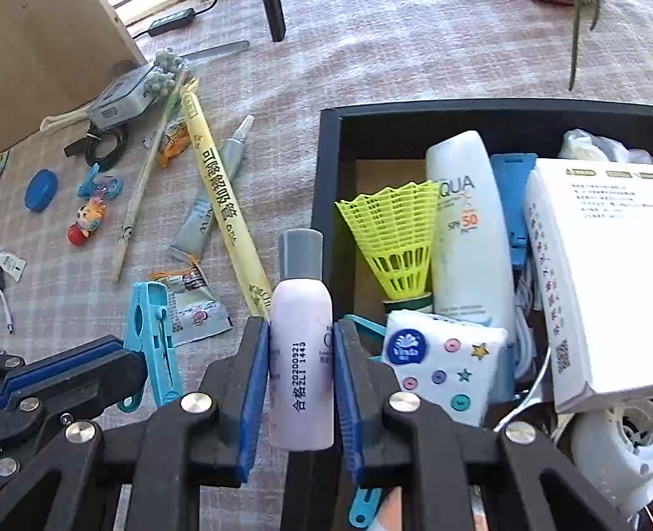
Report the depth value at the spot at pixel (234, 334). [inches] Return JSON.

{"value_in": 9.8}

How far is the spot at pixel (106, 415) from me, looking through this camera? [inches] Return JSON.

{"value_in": 9.9}

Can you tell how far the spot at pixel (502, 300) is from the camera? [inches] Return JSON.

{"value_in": 6.8}

